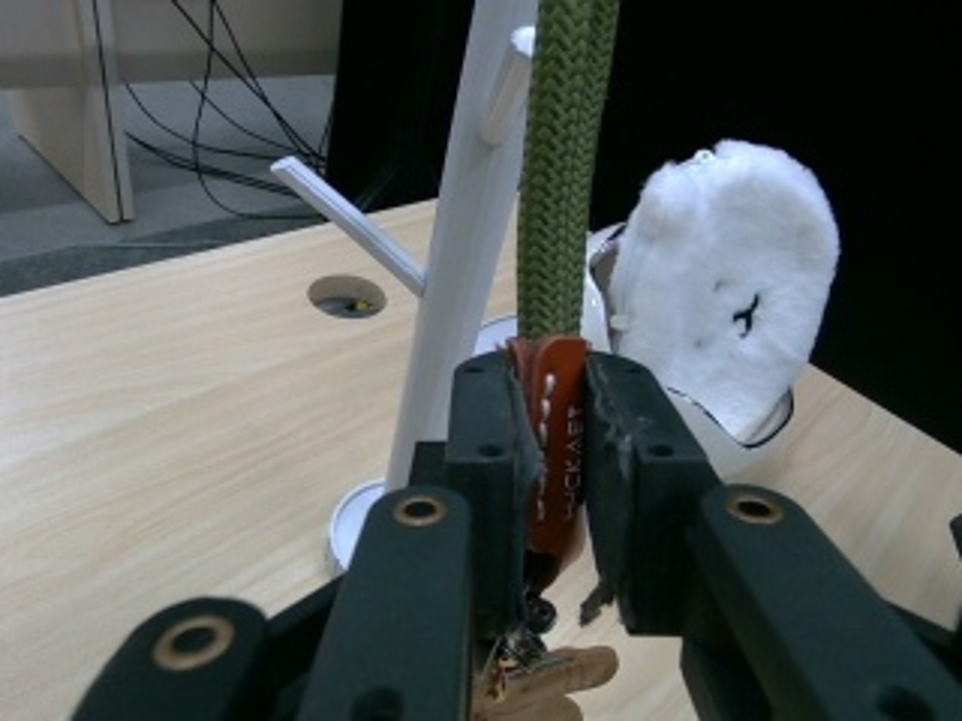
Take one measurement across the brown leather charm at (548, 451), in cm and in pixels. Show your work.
Real size ≈ 3.7 cm
Edge pixels: (548, 337), (548, 584)
Size in pixels = 584 - 337 = 247 px
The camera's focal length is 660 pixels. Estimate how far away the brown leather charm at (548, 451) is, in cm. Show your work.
Depth = focal length × real size / size in pixels = 660 × 3.7 / 247 = 9.9 cm
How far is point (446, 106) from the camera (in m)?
1.371
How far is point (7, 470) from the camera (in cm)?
26.6
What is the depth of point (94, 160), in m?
1.456
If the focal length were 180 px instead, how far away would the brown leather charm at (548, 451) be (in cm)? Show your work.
Depth = focal length × real size / size in pixels = 180 × 3.7 / 247 = 2.7 cm
